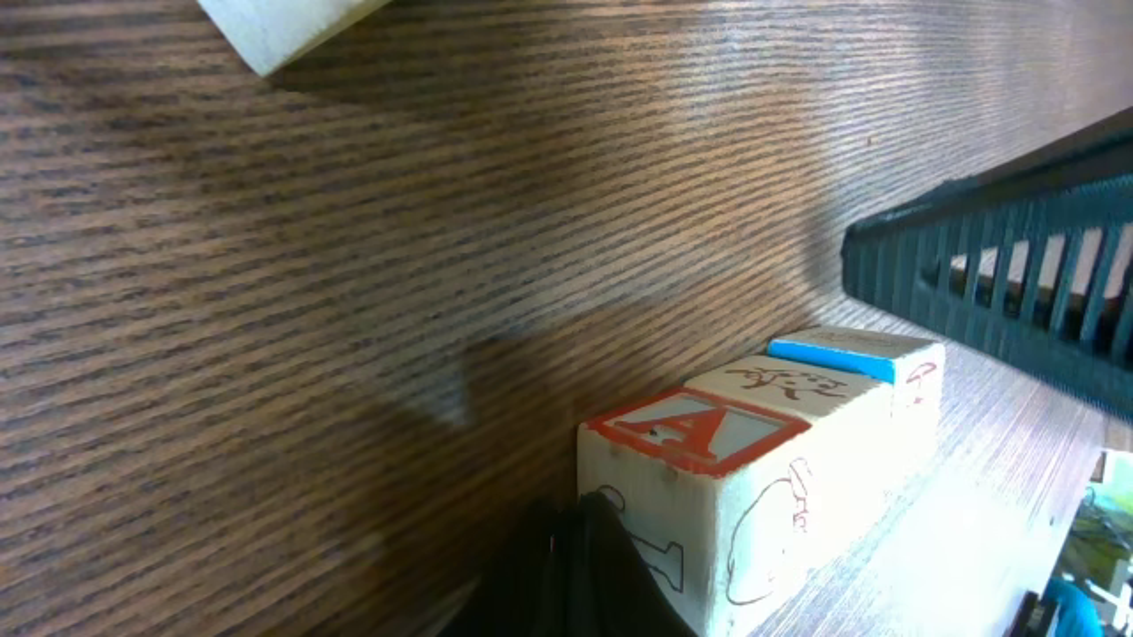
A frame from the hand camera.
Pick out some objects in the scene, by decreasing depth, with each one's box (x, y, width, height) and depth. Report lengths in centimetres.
white block: [768, 327, 177, 161]; 12.3 cm
dark slatted plastic basket: [843, 110, 290, 309]; 11.4 cm
wooden alphabet block: [687, 356, 205, 208]; 10.4 cm
white block: [579, 388, 269, 249]; 8.1 cm

